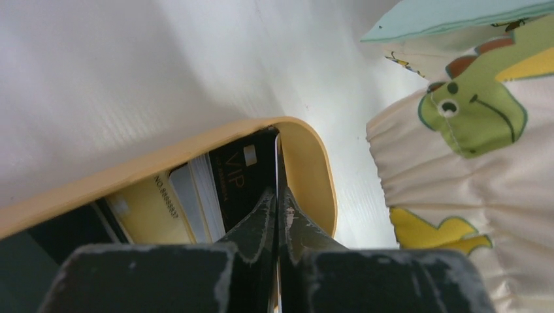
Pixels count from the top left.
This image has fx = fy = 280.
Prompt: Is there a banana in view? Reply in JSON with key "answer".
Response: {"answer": "no"}

Prompt: Range to the thin card at pixel (277, 163)?
Response: 160 mm

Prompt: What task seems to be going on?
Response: The gripper seems to be handling cards in a tan-edged holder, either taking one out or putting one in.

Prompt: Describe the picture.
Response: A dark gripper reaches over a tan-rimmed holder of cards on a pale surface, next to gathered cream fabric with a green cartoon dinosaur on it.

